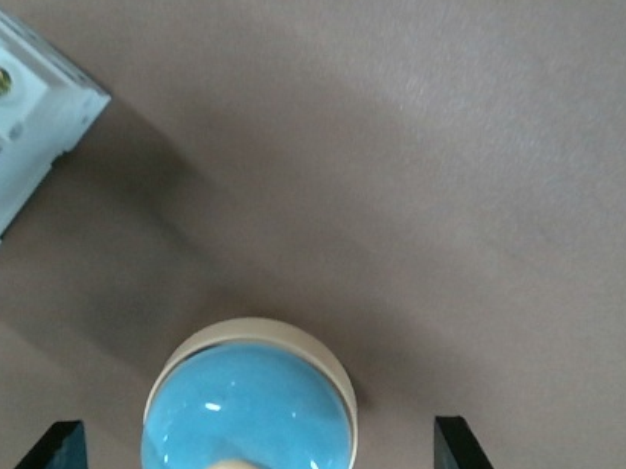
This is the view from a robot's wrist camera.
### How big is the sideways gap from the hand to the blue bell at (247, 433), and which way in centimeters?
0.2 centimetres to the left

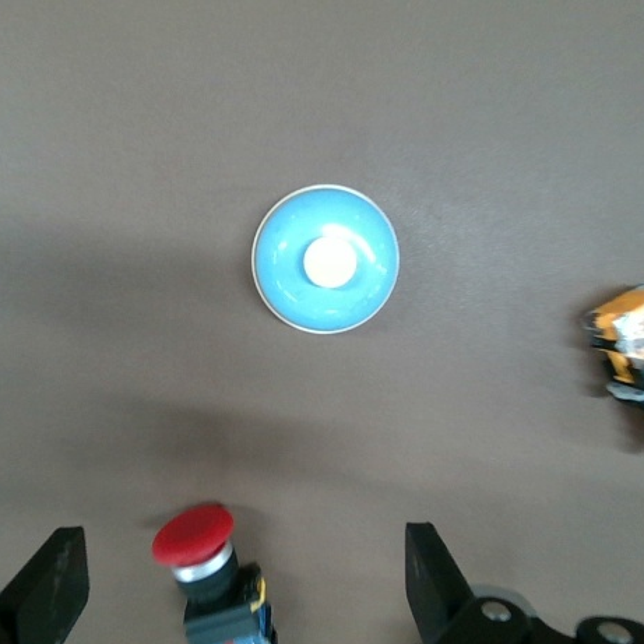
### How big is the sideways gap from the hand to the red push button at (210, 574), and which way in centimeters?
2.0 centimetres to the left

